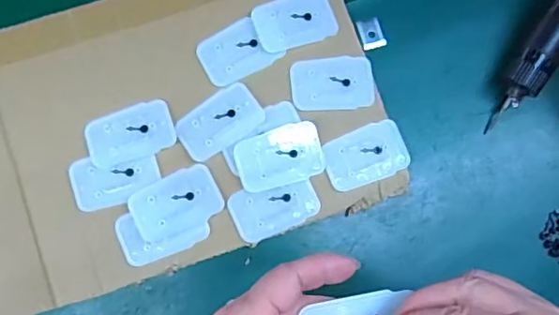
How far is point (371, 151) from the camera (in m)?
0.453
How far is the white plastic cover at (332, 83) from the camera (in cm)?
46.4
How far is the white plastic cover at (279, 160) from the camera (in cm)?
44.9
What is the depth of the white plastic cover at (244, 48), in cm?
46.4
